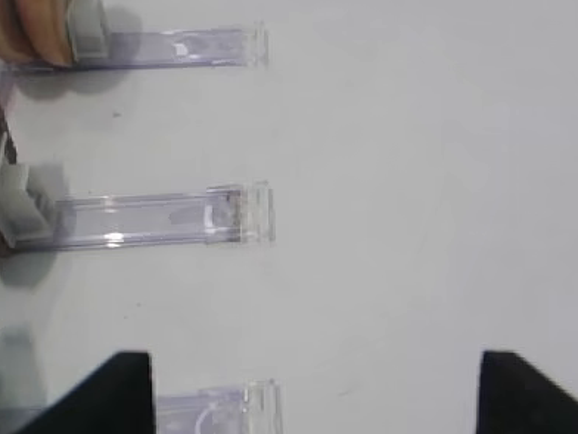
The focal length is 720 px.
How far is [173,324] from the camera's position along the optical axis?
36.5 cm

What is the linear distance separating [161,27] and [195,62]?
0.153 ft

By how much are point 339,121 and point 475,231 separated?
0.114 m

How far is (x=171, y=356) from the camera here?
1.158 feet

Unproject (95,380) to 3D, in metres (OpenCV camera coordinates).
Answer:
(-0.028, 0.024, 0.106)

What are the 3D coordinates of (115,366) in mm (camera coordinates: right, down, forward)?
(-27, 23, 111)

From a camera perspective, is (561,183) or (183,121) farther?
(183,121)

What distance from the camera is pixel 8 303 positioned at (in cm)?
37.6

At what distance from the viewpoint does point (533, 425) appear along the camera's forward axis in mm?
91

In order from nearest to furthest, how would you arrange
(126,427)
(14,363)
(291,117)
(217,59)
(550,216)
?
(126,427)
(14,363)
(550,216)
(291,117)
(217,59)

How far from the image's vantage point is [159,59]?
0.493 metres

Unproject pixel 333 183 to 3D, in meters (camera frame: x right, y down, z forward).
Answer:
(0.026, -0.019, 0.422)

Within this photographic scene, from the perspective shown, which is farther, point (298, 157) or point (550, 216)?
point (298, 157)

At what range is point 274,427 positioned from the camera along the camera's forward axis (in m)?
0.328

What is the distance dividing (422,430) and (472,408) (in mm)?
27

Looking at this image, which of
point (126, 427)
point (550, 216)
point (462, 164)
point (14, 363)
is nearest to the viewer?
point (126, 427)

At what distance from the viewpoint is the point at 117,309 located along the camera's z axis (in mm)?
371

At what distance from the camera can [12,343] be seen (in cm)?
36.1

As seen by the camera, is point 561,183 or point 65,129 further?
point 65,129

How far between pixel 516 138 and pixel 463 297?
0.409ft

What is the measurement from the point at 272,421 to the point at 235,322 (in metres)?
0.057

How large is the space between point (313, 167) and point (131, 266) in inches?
4.75

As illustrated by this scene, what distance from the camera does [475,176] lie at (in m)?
0.422
